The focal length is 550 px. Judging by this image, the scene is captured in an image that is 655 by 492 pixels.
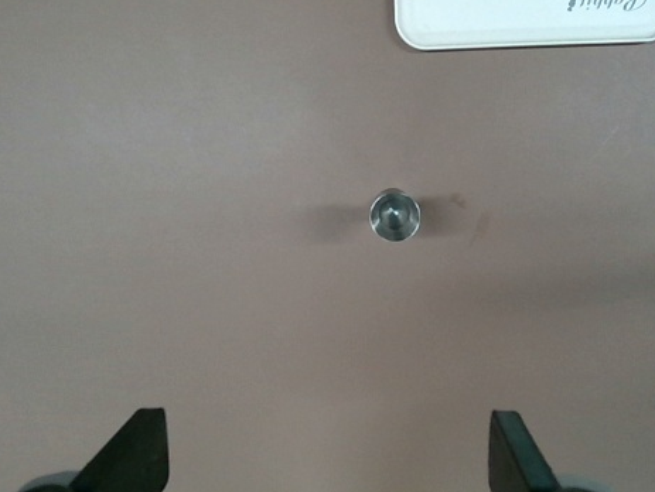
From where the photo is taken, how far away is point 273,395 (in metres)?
0.674

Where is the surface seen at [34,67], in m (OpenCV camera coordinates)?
(-0.332, -0.204, 0.637)

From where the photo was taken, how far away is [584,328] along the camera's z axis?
24.79 inches

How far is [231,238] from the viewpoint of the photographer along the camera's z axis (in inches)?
25.53

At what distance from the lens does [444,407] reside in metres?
0.659

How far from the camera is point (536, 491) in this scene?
0.370ft

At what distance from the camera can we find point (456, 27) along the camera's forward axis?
1.932 feet

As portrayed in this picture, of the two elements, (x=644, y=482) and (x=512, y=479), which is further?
(x=644, y=482)

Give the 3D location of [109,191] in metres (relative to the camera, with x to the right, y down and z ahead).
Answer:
(-0.252, -0.064, 0.652)

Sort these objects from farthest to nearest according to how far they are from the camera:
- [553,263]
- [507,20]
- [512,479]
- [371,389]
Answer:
[371,389]
[553,263]
[507,20]
[512,479]

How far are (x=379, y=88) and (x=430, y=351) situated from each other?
1.022ft

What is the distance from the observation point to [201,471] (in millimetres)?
697

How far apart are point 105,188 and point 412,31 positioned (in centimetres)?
39.4

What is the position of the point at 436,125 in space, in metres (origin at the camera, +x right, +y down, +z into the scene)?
(0.123, -0.136, 0.609)

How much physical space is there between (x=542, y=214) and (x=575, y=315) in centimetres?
12.8

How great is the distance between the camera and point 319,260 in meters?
0.644

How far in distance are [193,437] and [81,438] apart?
0.464 feet

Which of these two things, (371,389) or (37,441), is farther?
(37,441)

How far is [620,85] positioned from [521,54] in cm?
11.7

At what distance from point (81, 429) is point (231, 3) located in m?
0.543

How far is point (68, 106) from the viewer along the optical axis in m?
0.641

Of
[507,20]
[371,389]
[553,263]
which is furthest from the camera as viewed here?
[371,389]

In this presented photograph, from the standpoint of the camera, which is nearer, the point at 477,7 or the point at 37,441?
the point at 477,7
